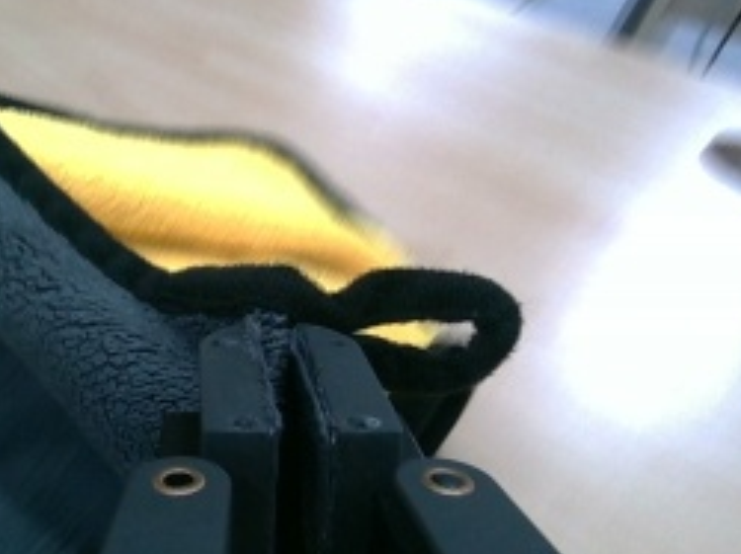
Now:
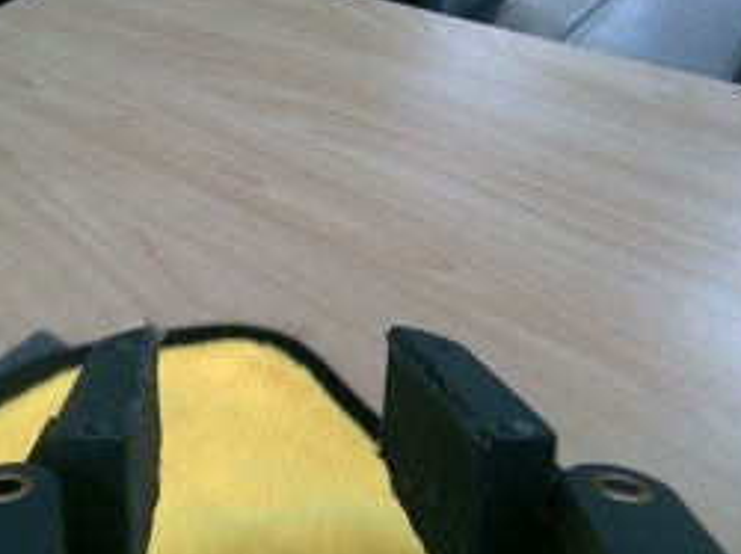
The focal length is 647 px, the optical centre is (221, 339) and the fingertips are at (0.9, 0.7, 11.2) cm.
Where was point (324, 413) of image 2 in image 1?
[300, 190]
